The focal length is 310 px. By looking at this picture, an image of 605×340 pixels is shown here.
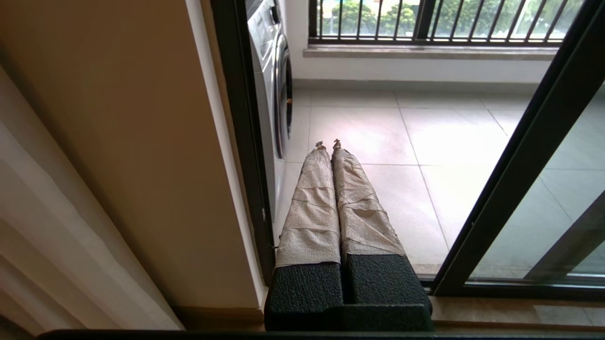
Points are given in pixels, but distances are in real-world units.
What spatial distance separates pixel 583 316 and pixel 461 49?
1640 mm

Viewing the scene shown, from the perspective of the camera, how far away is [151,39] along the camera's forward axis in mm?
413

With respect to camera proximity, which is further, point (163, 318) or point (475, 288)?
point (475, 288)

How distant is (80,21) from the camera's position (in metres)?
0.400

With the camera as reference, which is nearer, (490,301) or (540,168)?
(540,168)

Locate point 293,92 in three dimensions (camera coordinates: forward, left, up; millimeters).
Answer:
(2159, 68, 571)

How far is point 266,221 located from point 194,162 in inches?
12.77

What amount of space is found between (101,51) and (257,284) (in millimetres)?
695

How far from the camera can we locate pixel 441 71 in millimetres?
2088

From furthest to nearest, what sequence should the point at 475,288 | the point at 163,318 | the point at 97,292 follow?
the point at 475,288 > the point at 163,318 > the point at 97,292

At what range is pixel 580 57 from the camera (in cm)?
51.6

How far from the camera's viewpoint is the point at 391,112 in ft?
6.497

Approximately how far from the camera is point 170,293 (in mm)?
895

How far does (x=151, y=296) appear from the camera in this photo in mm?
753

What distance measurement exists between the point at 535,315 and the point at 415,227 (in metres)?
0.491

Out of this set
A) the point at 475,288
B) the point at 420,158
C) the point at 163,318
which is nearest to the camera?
the point at 163,318

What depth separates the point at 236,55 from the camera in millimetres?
512

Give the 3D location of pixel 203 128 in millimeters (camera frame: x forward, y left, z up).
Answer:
(511, 166, 77)

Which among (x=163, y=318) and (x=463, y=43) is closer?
(x=163, y=318)

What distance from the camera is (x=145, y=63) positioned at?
1.431 ft

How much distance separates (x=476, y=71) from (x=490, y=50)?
0.143m

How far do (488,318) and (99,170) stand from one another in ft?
3.941

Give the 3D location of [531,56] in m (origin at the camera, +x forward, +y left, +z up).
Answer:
(1.997, -1.478, 0.769)
